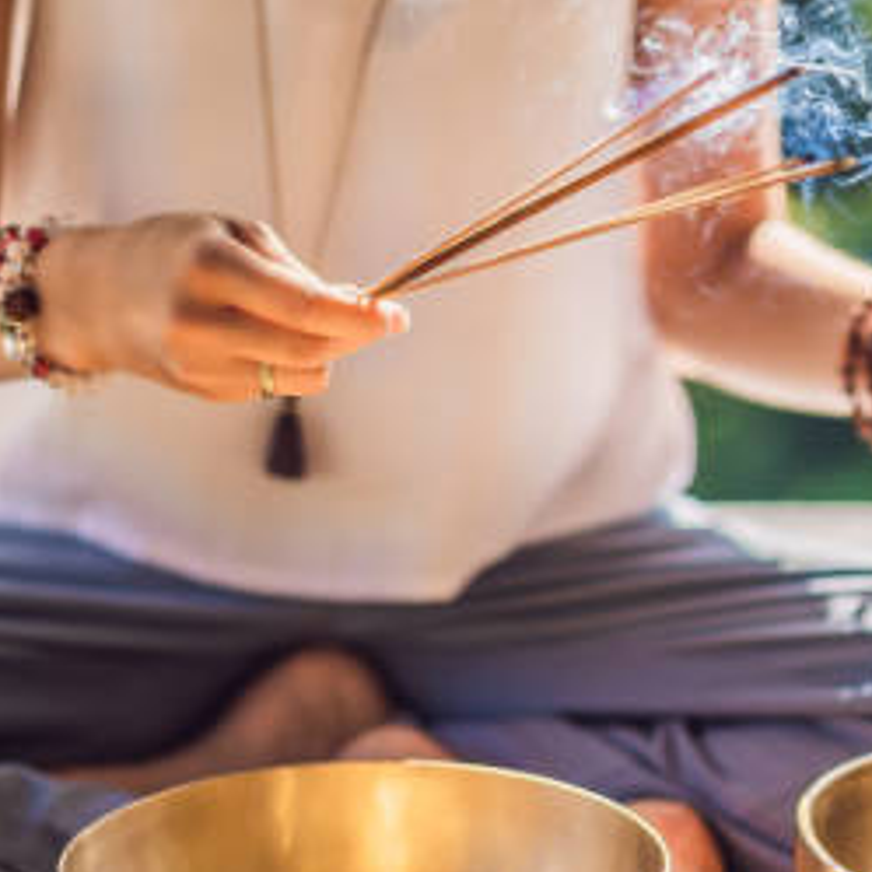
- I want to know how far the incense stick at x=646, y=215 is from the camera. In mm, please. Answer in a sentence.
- Relative to the camera, the incense stick at x=646, y=215 sits at a depth of 1155 mm.
